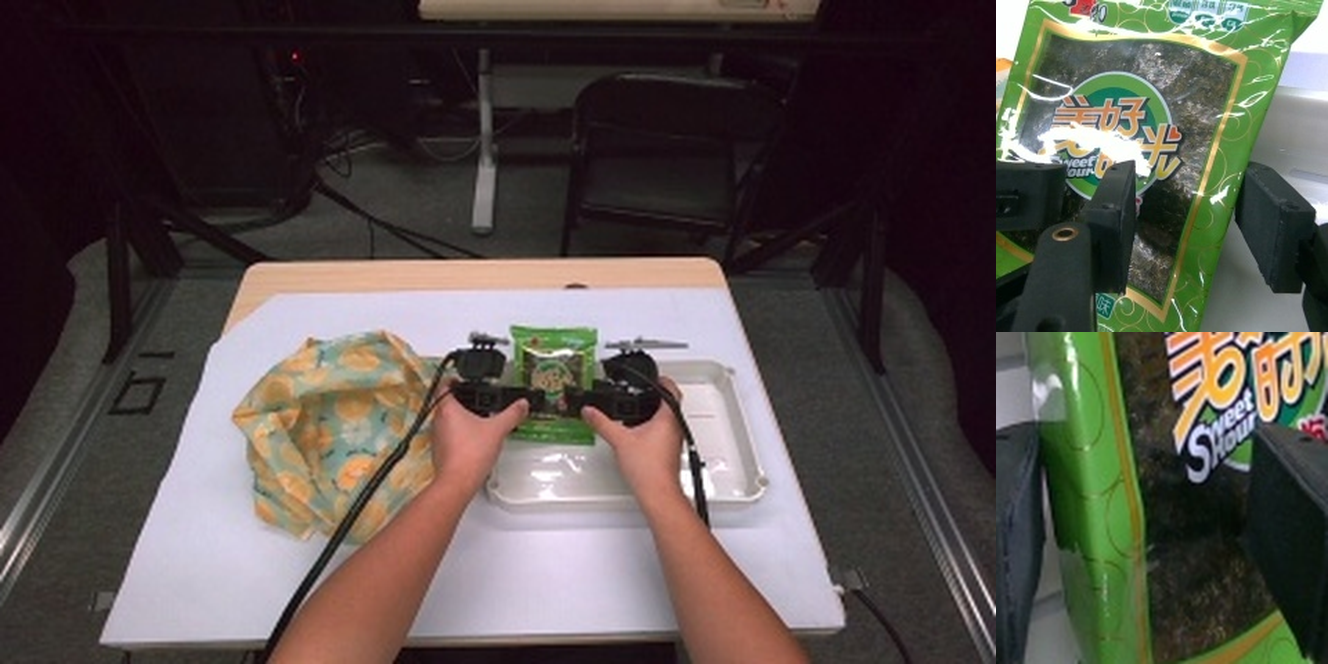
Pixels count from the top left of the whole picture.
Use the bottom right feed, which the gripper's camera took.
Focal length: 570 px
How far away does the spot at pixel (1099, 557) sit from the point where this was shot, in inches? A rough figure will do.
4 inches.
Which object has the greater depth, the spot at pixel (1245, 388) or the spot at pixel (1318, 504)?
The spot at pixel (1245, 388).
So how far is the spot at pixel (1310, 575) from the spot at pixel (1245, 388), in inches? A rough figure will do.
2 inches.
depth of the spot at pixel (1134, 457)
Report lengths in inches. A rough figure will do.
4 inches.
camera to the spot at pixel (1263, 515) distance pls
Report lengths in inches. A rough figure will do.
4 inches.
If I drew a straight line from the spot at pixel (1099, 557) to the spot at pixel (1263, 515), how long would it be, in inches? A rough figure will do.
1 inch.
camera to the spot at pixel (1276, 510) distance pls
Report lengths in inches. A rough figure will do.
4 inches.
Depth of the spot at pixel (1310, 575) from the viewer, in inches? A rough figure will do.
3 inches.
